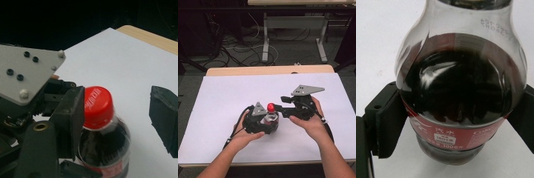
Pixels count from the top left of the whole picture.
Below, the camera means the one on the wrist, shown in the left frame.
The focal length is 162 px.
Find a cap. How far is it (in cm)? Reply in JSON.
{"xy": [96, 102], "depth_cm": 12.5}
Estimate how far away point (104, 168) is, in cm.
14.8
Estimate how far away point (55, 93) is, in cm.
18.9
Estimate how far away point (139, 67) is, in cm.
44.2
